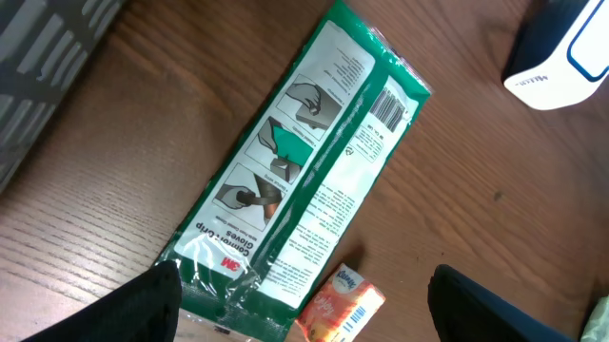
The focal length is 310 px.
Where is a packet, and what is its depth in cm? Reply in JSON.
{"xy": [257, 237], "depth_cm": 26.6}
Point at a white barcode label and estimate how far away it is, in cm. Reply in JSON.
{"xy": [387, 109], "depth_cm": 30.7}
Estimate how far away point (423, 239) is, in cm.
35.6
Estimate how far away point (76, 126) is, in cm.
22.3
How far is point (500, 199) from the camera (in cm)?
40.1
